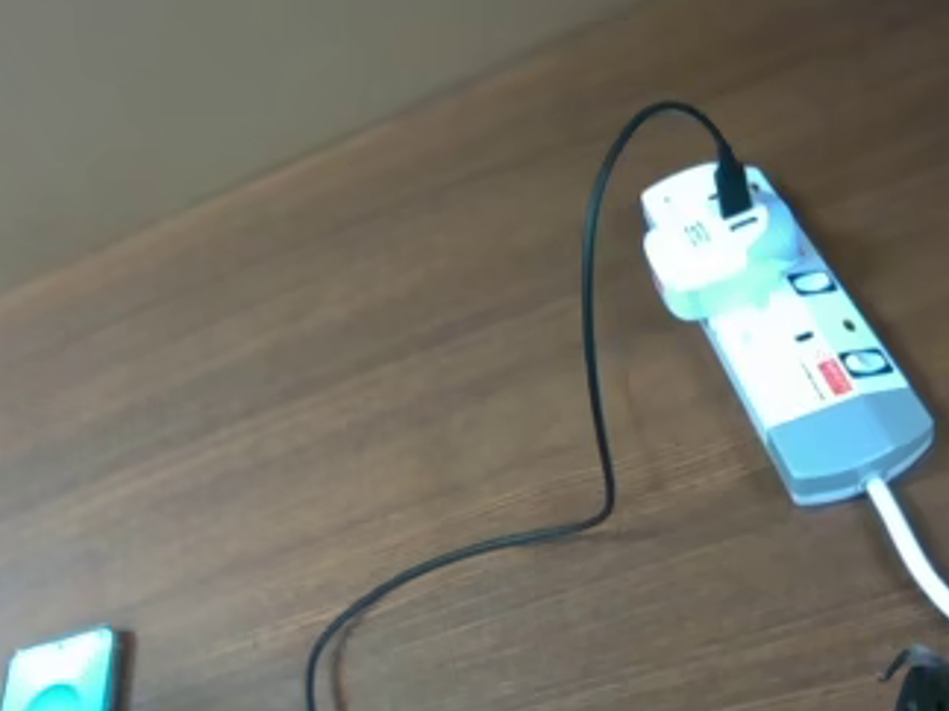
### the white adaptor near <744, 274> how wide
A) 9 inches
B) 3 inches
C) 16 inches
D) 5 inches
B)

